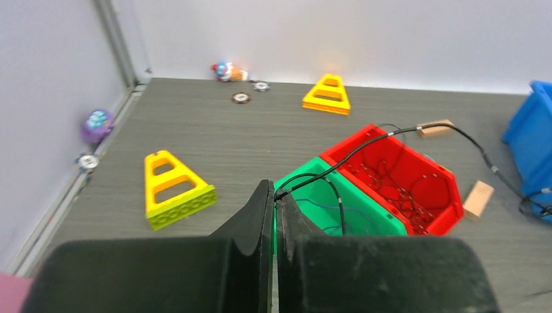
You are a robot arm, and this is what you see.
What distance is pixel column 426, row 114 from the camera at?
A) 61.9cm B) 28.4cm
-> A
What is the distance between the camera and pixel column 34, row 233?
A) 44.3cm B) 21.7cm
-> A
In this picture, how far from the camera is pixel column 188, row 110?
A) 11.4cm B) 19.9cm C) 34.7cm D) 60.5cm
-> D
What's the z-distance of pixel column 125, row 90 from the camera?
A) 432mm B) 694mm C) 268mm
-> B
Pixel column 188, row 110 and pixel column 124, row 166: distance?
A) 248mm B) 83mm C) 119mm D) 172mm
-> D
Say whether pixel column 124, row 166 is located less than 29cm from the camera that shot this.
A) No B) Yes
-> A
